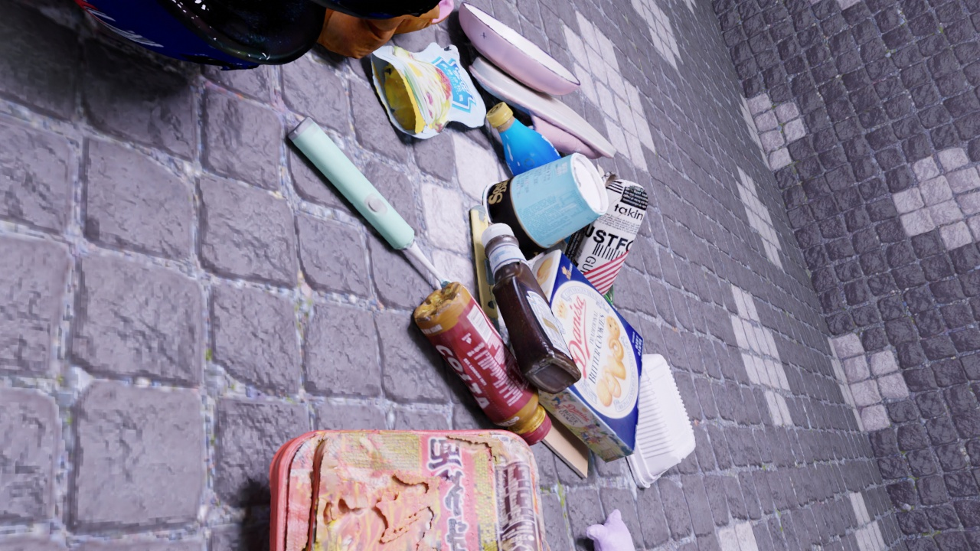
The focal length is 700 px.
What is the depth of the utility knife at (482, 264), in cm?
77.3
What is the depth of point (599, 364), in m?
0.796
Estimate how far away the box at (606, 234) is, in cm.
89.5
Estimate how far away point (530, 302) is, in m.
0.691
